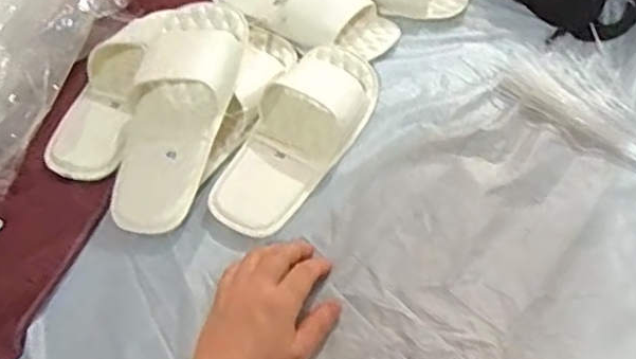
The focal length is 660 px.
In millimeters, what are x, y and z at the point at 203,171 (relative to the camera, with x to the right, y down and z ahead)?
(-107, -9, 628)

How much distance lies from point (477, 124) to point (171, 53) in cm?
31.5

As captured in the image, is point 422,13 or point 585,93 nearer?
point 585,93

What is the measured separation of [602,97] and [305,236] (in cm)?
33.8

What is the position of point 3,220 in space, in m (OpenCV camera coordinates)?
(-0.292, 0.037, 0.632)

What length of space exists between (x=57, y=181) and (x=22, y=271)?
0.291ft

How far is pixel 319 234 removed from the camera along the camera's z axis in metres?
0.600

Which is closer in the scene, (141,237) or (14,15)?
(141,237)

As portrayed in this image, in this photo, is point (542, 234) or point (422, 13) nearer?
point (542, 234)

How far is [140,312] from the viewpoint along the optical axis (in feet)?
1.892

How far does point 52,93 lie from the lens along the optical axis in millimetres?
653

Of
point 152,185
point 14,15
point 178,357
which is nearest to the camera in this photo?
point 178,357

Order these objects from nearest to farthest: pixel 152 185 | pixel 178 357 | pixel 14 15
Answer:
pixel 178 357 → pixel 152 185 → pixel 14 15

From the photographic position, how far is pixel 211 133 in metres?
0.629

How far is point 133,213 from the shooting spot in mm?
612

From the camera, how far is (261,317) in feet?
1.650

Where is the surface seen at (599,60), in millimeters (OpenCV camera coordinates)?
(301, -127, 694)

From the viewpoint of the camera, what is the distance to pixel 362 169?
25.00 inches

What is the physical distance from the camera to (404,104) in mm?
680

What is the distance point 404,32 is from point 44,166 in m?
0.408

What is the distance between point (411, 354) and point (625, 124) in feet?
1.062

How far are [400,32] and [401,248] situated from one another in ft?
0.935

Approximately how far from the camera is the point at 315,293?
562 mm
